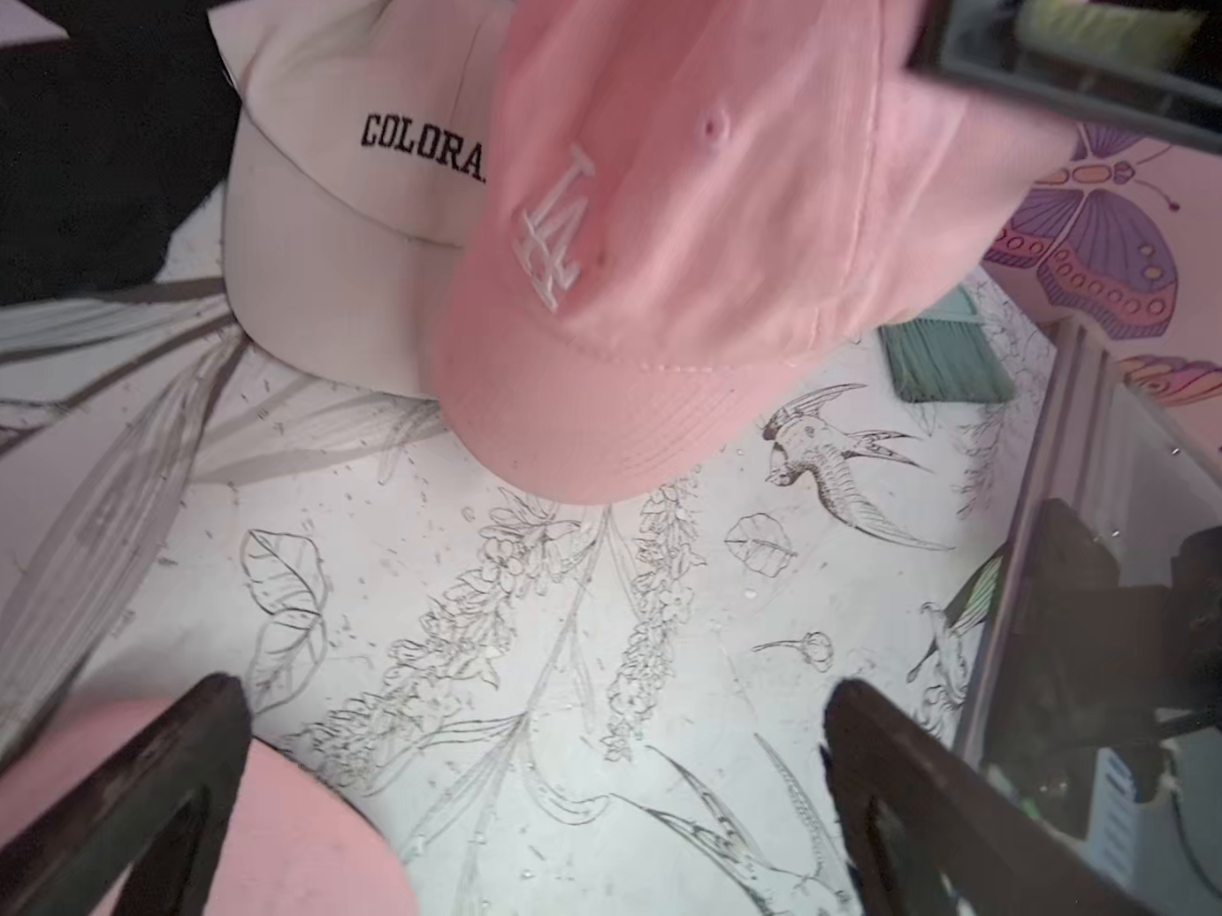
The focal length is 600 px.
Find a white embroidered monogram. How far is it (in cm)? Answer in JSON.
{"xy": [552, 225], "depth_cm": 14.1}
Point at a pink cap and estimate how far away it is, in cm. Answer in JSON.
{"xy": [746, 192], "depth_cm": 11.8}
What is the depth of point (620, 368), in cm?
15.1
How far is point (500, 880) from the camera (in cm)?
23.8
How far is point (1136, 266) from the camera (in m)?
0.502
